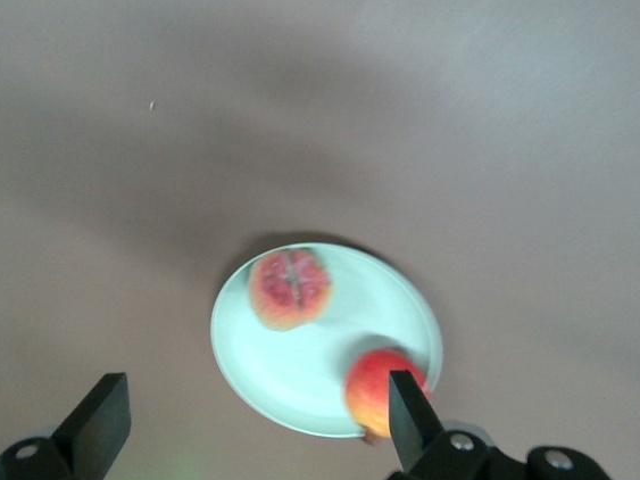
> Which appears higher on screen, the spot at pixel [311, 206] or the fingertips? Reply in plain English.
The spot at pixel [311, 206] is higher in the image.
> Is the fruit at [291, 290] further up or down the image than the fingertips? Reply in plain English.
In the image, the fruit at [291, 290] appears further up.
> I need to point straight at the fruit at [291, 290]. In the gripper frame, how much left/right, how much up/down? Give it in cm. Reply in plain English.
To line the gripper up with the fruit at [291, 290] in its own frame, it should move 1.6 centimeters to the right and 2.8 centimeters down.
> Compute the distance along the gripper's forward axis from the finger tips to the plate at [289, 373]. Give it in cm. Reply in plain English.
The along-axis distance from the fingertips to the plate at [289, 373] works out to 29.8 centimeters.
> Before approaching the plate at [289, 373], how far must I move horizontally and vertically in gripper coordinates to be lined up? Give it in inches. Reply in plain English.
Aligning the claw with the plate at [289, 373] in gripper coordinates takes 0.6 inches to the right and 5.7 inches down.
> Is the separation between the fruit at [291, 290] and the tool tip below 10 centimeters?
no
